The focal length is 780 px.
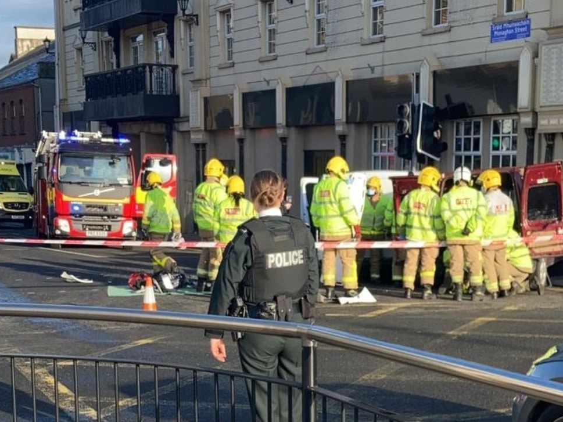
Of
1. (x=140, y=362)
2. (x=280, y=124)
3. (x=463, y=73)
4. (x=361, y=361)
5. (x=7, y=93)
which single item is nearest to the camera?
(x=140, y=362)

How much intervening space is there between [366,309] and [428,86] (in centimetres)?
820

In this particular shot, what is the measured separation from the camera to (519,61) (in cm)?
1508

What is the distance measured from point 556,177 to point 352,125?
8629mm

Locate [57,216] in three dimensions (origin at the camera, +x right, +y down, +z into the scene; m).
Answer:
(-5.74, 0.15, 19.92)

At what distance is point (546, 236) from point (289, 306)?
7902mm

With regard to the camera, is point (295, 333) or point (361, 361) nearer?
point (295, 333)

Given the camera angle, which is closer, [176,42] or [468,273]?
[468,273]

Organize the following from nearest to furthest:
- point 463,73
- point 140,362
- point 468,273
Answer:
point 140,362
point 468,273
point 463,73

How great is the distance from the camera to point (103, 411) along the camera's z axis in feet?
17.5

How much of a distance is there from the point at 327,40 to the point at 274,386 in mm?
17675

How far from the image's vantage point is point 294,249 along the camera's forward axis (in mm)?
4753

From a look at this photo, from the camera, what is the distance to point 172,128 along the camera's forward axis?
27.9 meters

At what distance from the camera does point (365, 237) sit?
13163 mm

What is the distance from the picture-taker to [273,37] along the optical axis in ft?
74.7

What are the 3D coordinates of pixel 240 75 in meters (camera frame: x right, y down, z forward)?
(-1.28, -4.22, 24.08)

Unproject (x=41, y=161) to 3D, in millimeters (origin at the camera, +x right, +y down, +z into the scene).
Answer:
(-6600, -1358, 21427)

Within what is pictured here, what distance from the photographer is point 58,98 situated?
36539 millimetres

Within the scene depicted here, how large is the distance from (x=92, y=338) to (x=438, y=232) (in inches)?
209

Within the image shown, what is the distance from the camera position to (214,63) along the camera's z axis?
83.0 feet

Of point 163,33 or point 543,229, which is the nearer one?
point 543,229

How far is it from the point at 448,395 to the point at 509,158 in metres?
11.0

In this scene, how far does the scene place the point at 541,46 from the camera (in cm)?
1457
